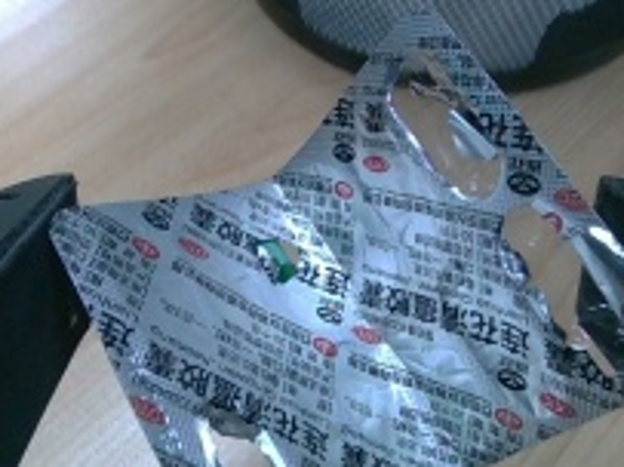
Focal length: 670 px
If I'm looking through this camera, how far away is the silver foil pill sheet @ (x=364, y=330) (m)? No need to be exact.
0.09 metres
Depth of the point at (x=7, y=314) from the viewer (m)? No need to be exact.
0.08 metres
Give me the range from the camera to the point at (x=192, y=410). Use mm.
74 millimetres
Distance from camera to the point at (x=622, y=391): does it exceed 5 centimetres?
Yes
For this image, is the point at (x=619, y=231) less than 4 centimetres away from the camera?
No
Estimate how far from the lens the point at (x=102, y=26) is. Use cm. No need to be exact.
26 centimetres
